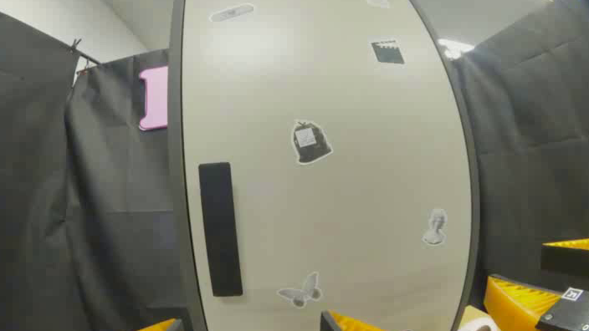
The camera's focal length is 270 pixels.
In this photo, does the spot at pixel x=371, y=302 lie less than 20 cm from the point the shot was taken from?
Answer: No
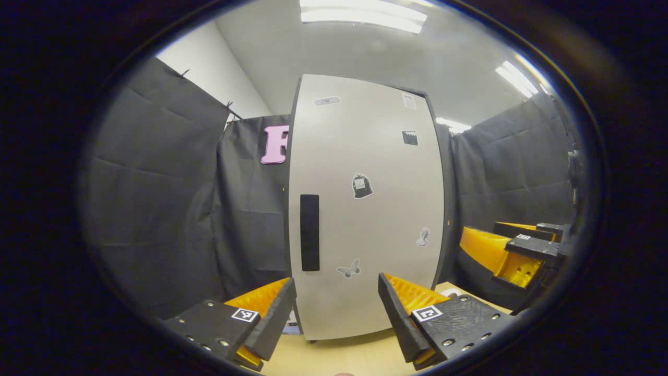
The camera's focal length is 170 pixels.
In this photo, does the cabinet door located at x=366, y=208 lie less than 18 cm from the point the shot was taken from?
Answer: No
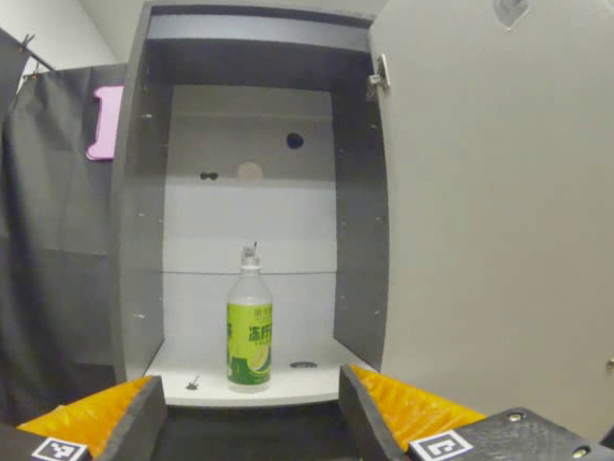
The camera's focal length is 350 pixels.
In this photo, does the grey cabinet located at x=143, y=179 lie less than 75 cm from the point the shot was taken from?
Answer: Yes
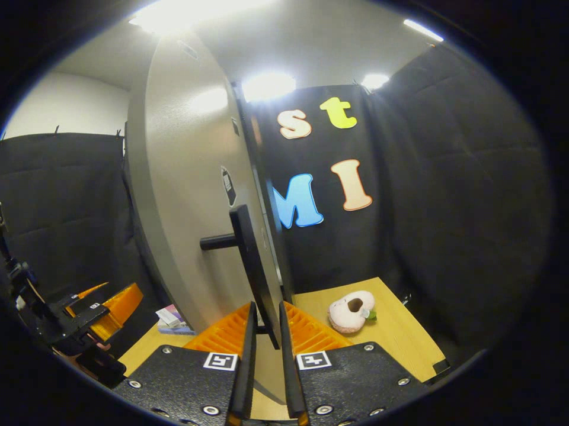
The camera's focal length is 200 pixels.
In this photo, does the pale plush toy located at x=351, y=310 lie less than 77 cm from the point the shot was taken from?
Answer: Yes
